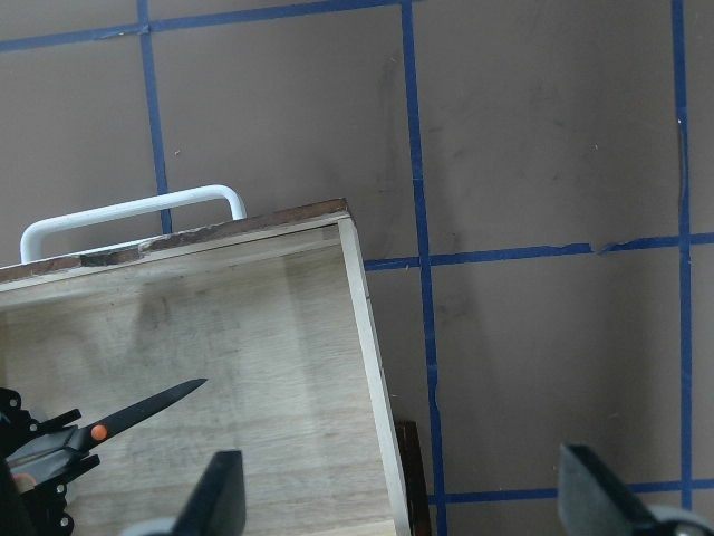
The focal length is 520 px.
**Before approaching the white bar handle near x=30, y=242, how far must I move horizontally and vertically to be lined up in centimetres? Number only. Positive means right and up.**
[-25.1, +5.5]

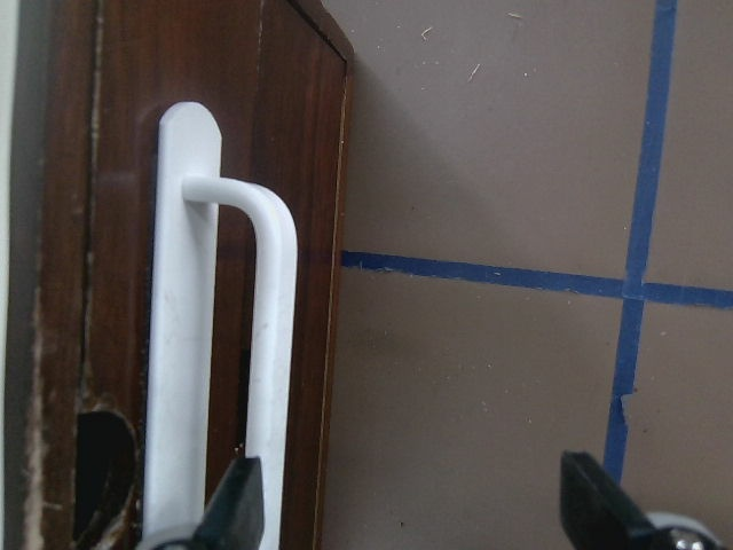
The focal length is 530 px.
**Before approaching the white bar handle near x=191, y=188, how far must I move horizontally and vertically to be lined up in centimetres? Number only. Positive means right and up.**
[-6.2, +8.3]

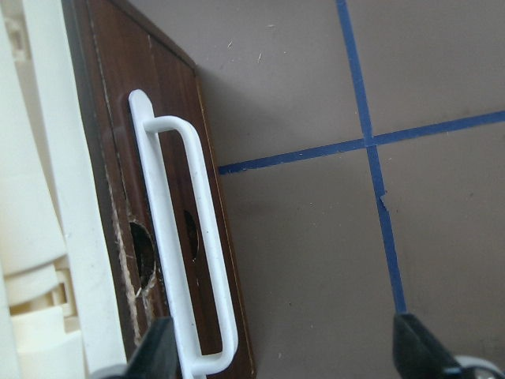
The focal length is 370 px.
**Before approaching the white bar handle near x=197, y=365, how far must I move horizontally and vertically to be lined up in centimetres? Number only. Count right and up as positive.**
[-4.8, -6.0]

